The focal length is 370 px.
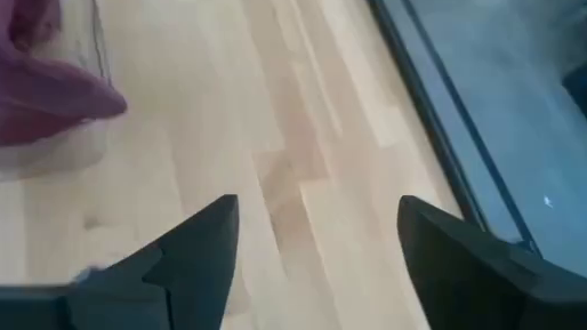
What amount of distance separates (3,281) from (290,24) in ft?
1.549

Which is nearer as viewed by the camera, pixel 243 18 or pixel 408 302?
pixel 408 302

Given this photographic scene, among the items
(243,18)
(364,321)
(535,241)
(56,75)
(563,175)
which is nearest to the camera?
(56,75)

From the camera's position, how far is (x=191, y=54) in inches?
18.70

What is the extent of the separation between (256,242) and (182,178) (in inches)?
4.25

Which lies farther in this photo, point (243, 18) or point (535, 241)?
point (535, 241)

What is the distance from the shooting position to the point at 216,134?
0.445 meters

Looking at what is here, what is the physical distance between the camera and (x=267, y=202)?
1.433ft

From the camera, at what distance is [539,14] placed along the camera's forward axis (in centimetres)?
295.3

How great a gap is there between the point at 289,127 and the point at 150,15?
232 millimetres

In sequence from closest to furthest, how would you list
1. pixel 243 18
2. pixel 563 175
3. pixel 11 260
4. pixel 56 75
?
1. pixel 56 75
2. pixel 11 260
3. pixel 243 18
4. pixel 563 175

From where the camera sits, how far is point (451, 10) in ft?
8.128

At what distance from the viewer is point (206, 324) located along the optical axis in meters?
0.079

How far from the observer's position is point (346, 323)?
41.7 cm

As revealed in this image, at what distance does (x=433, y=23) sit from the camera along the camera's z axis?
7.643ft

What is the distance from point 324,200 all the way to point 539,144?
7.645 ft

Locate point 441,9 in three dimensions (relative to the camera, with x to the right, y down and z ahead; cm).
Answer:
(97.3, -102.3, 242.6)

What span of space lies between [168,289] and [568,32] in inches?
152.04

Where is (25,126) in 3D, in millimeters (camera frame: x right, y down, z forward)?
(-233, -34, 316)

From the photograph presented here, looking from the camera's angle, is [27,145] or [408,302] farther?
[408,302]

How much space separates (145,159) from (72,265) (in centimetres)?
12.4

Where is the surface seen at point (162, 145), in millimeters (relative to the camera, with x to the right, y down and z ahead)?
(-147, -22, 413)

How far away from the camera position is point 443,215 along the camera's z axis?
0.293 ft
